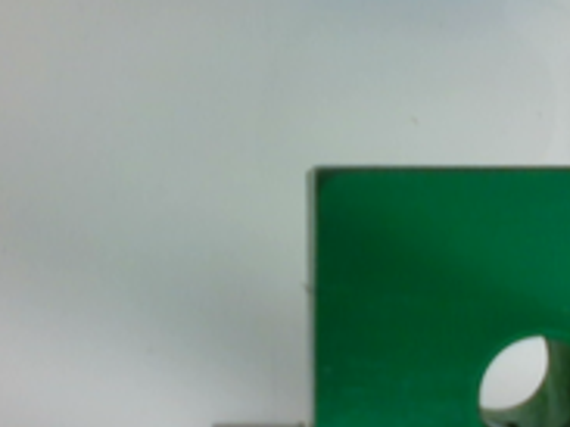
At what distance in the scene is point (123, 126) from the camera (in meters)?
0.245

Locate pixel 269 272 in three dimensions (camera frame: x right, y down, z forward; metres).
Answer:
(-0.004, 0.015, 0.248)

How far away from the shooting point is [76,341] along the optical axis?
0.249 m

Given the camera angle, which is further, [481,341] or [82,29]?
[82,29]

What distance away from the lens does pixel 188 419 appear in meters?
0.251

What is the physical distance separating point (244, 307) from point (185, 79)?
0.200 feet

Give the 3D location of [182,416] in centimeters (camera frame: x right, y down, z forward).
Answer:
(-2.7, 5.3, 25.1)

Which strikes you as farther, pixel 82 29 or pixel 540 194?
pixel 82 29

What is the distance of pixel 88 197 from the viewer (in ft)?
0.809

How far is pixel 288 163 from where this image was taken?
246mm

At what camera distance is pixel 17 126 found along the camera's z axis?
0.804 ft

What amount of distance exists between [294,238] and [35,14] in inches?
3.43

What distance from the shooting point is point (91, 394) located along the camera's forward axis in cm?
25.0

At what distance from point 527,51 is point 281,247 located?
81mm

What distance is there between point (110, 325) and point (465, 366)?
0.160m

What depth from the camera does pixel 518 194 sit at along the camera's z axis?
0.102 meters

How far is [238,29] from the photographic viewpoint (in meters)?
0.244

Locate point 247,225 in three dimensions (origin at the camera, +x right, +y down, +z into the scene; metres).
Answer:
(-0.010, 0.003, 0.247)

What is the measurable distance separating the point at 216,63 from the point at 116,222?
0.048 meters

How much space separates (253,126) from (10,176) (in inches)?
2.51

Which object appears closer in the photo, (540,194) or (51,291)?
(540,194)
